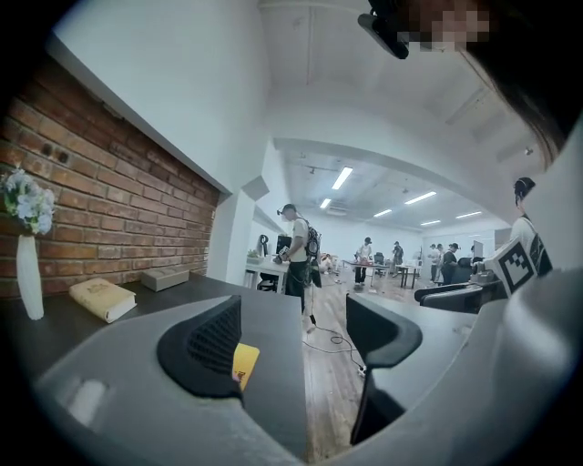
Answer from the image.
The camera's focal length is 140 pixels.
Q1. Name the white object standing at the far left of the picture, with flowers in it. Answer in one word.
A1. Vase

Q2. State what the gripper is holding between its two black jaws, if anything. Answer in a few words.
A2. Nothing, the jaws are open

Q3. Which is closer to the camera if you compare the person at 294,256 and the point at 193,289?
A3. The point at 193,289

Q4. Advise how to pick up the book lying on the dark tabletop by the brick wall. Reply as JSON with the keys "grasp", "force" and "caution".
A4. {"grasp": "close the jaws across the cover and back, near an edge", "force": "gentle but firm", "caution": "keep it closed and avoid bending the cover or pages"}

